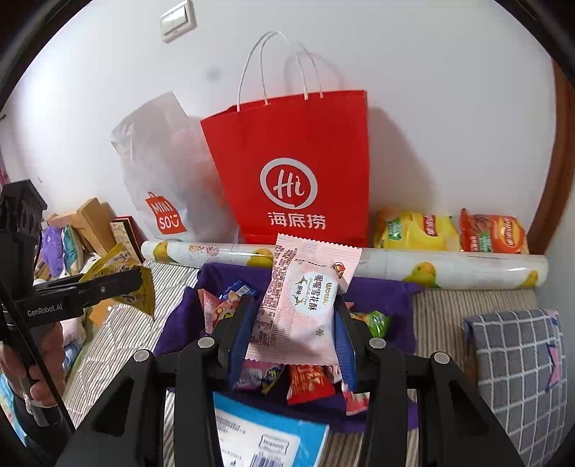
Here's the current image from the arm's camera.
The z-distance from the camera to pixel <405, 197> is 38.7 centimetres.
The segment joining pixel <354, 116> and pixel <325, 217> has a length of 15.5 centimetres.
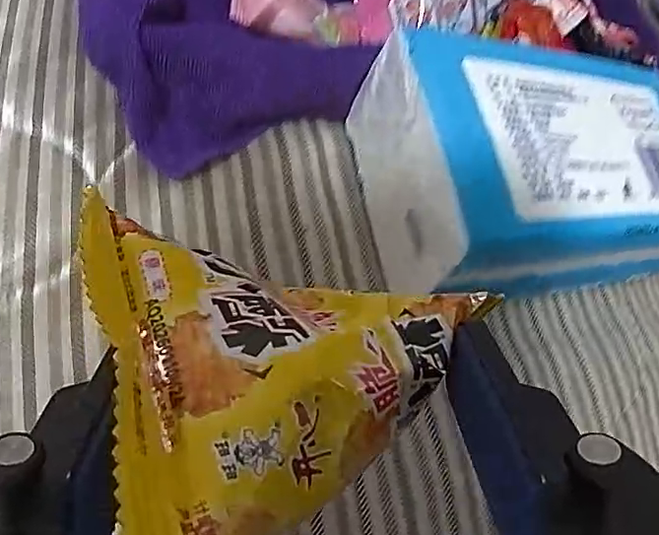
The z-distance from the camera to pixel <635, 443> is 23.2 centimetres.
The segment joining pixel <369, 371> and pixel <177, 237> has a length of 11.8 centimetres.
